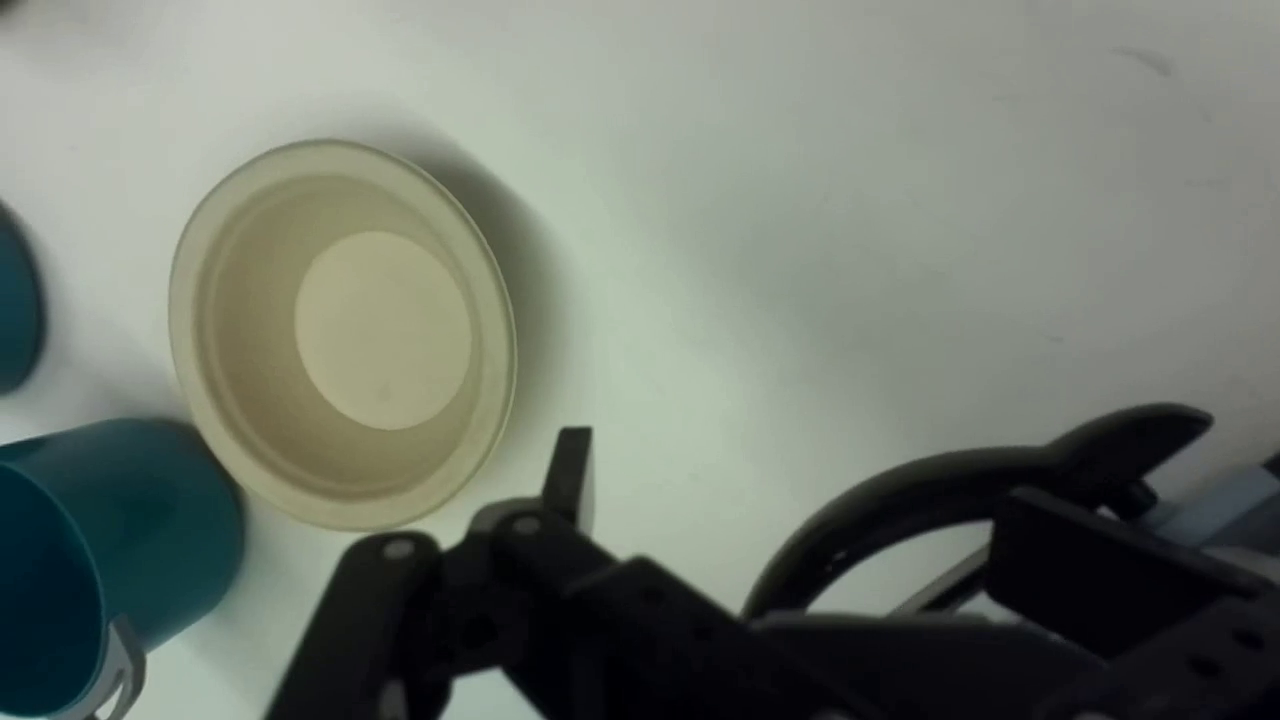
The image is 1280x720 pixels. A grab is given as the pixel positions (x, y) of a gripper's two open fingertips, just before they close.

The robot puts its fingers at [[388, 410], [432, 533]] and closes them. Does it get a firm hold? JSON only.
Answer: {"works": true}

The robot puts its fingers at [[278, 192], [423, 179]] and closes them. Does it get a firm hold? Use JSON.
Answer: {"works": false, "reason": "too_narrow"}

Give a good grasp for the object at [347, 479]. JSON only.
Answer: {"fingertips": [[319, 127], [349, 247]]}

